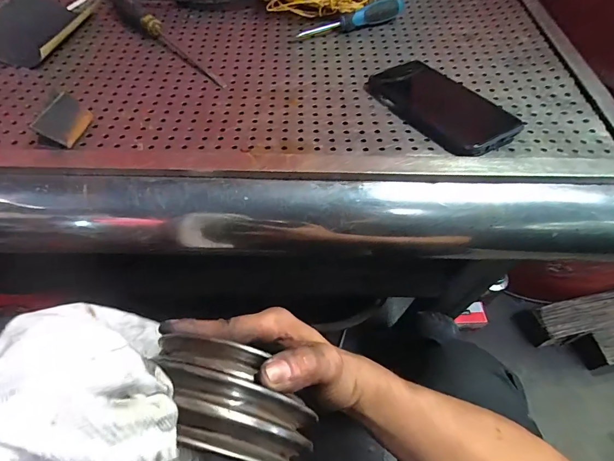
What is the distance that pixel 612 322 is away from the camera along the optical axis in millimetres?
830

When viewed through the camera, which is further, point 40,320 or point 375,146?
point 375,146

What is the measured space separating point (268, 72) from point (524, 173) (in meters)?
0.314

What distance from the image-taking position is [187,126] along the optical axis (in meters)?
0.383

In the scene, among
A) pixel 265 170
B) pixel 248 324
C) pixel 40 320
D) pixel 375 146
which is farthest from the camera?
pixel 375 146

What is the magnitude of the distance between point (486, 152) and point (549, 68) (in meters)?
0.204

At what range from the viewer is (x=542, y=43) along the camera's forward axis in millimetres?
484

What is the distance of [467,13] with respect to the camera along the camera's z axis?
21.37 inches

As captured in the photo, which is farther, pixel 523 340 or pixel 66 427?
pixel 523 340

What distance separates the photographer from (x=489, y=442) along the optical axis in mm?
289

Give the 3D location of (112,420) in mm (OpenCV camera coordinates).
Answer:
(-83, 81, 154)

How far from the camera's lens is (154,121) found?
387 mm

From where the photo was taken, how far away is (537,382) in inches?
34.16

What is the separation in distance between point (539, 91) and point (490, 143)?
0.507ft

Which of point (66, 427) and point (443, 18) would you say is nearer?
point (66, 427)

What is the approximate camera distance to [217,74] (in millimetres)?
450

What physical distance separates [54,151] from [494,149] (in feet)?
1.395

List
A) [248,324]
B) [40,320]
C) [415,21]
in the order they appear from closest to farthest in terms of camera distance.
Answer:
1. [40,320]
2. [248,324]
3. [415,21]

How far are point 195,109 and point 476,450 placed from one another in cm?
42.0

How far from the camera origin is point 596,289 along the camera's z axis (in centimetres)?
82.6

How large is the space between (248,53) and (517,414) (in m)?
0.525

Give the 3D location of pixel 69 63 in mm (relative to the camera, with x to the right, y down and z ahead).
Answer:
(-300, -211, 457)

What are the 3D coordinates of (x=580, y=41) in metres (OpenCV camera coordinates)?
(0.494, -0.340, 0.653)
